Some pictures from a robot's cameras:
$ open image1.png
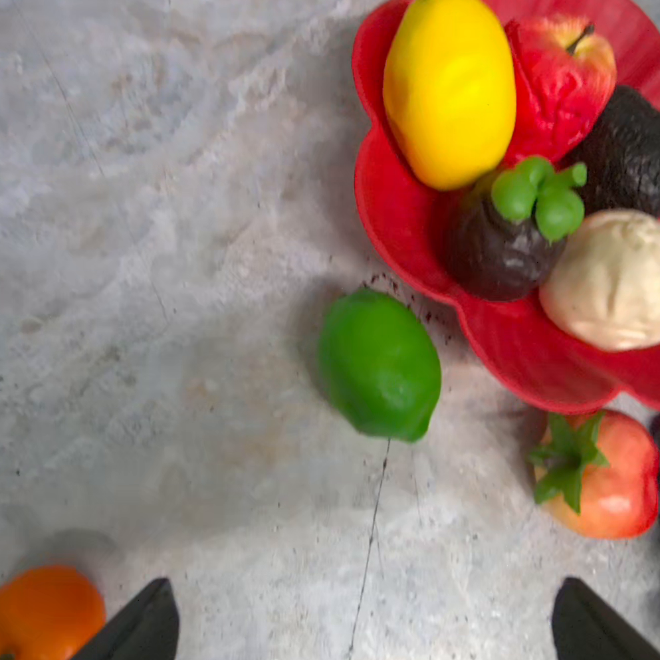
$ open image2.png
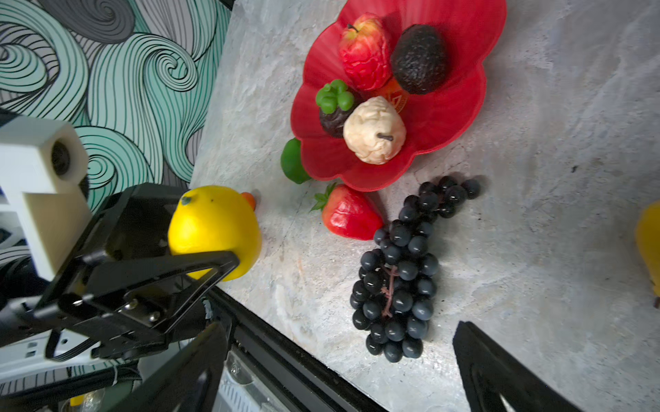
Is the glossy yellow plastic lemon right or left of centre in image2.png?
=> Left.
